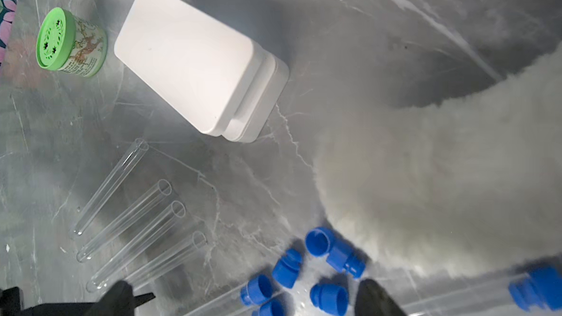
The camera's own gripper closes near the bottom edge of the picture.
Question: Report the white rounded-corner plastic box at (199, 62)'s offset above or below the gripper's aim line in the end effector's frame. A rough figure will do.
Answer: 2 centimeters up

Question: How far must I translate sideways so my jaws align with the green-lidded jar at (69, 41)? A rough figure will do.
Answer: 18 centimeters to the left

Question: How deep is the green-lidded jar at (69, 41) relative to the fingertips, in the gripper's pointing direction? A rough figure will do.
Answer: 29 centimeters

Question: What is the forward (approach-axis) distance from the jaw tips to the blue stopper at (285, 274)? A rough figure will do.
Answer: 8 centimeters

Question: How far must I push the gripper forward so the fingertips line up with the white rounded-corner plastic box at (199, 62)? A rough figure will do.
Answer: 15 centimeters

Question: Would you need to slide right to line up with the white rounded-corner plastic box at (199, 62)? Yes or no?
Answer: no

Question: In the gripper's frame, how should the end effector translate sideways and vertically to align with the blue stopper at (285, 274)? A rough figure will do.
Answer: 3 centimeters to the right / 9 centimeters down

